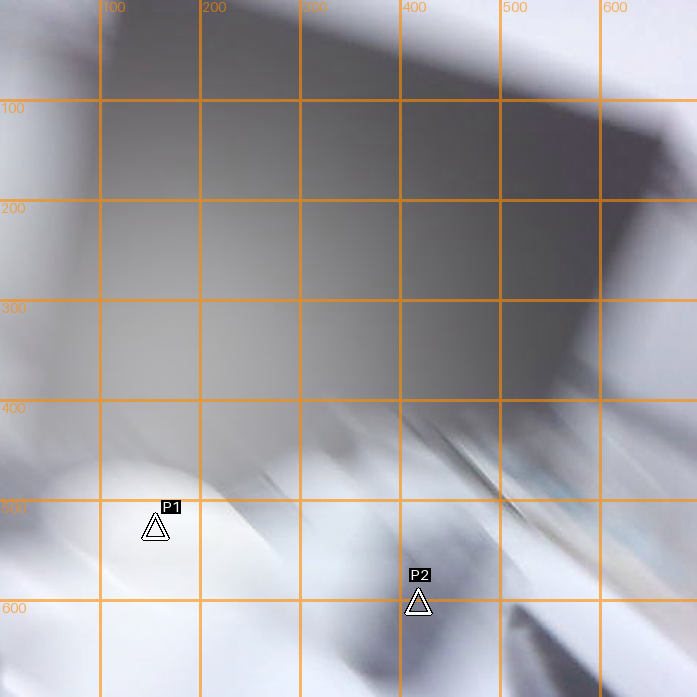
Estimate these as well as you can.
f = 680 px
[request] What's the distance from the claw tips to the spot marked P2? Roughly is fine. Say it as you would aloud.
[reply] Thirty-seven centimetres
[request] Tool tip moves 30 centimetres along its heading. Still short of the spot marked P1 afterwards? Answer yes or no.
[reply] No
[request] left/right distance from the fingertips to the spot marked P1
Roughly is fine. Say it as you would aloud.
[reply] Left by seven centimetres
